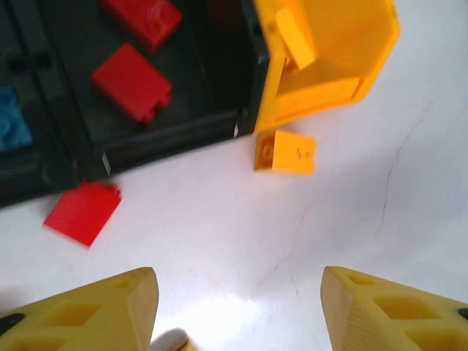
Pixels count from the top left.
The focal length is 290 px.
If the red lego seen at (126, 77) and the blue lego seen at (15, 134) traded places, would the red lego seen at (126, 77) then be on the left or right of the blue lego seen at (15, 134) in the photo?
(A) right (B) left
B
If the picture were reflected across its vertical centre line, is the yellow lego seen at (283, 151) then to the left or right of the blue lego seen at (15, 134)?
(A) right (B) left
B
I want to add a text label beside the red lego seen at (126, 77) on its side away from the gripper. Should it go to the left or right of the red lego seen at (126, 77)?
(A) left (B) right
A
